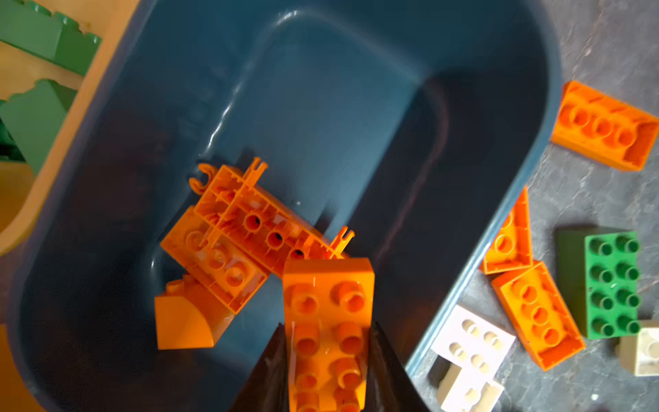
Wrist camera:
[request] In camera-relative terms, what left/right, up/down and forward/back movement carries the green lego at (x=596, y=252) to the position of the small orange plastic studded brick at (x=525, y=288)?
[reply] 32mm to the left; 26mm down; 14mm forward
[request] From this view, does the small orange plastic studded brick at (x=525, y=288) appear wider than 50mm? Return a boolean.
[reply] false
